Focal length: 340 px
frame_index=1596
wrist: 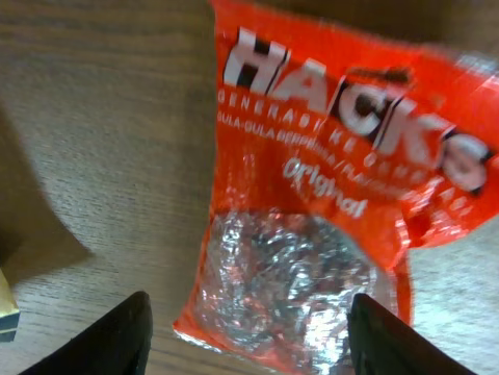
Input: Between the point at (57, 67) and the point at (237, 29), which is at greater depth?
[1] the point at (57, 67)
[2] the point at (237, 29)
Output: [1]
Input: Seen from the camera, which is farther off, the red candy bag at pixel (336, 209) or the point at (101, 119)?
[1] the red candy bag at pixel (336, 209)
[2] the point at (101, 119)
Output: [2]
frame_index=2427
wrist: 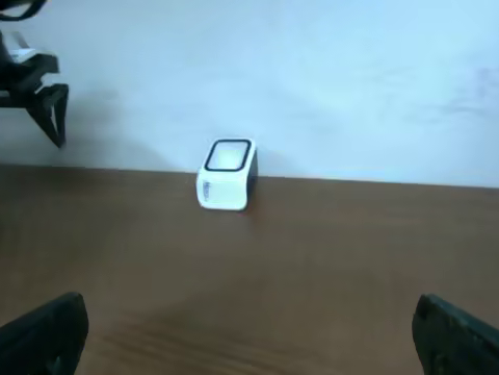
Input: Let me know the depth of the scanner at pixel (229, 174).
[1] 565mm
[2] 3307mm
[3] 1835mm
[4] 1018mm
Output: [1]
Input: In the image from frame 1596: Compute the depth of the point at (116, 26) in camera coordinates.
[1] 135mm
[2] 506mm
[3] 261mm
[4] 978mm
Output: [1]
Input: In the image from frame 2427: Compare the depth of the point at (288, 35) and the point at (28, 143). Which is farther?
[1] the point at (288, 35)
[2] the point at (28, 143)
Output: [2]
